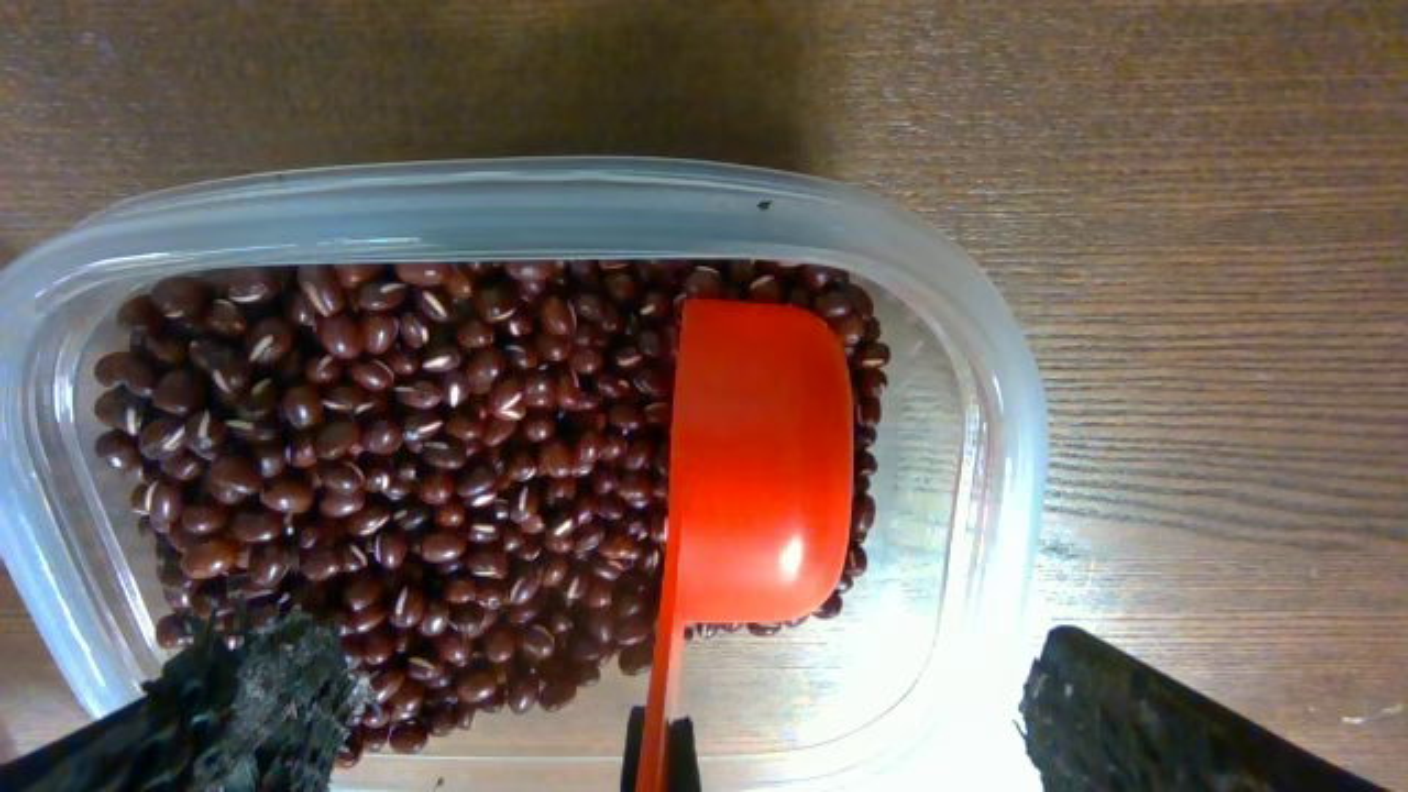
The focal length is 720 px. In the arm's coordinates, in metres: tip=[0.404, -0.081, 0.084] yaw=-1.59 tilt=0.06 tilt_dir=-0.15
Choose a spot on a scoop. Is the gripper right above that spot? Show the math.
Scoop: at (760, 425)
Spot straight below the gripper: (696, 577)
Offset right in the image: about 0.010 m
Offset up in the image: about 0.023 m
Image right, in the arm's axes = (cos(yaw), sin(yaw)) = (cos(-1.59), sin(-1.59)) = (-0.019, -1.000)
Image up, in the arm's axes = (-sin(yaw), cos(yaw)) = (1.000, -0.019)
Move = offset right * image right + offset up * image up = 0.010 * (-0.019, -1.000) + 0.023 * (1.000, -0.019) = (0.023, -0.010) m
Target = tip + move = (0.404, -0.081) + (0.023, -0.010) = (0.427, -0.091) m
Length of the move = sqrt(0.023^2 + (-0.010)^2) = 0.025 m
Lined up (within 0.02 m)? 0.025 >= 0.02, so no
